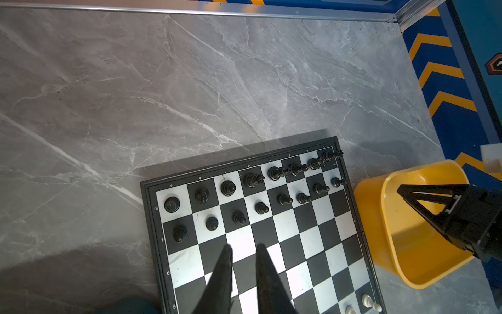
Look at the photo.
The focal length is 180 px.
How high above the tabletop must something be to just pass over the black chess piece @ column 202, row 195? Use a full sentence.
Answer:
Measured up from the tabletop, the highest point of the black chess piece @ column 202, row 195 is at 5.2 cm.
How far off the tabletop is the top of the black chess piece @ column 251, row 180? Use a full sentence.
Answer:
The top of the black chess piece @ column 251, row 180 is 6.0 cm above the tabletop.
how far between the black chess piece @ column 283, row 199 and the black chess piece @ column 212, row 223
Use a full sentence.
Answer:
As the crow flies, the black chess piece @ column 283, row 199 to the black chess piece @ column 212, row 223 is 10.4 cm.
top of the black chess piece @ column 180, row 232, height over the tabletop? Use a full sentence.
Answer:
Measured up from the tabletop, the highest point of the black chess piece @ column 180, row 232 is at 4.3 cm.
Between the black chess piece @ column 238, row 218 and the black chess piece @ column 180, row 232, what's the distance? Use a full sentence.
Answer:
Taking depth into account, the black chess piece @ column 238, row 218 and the black chess piece @ column 180, row 232 are 7.2 cm apart.
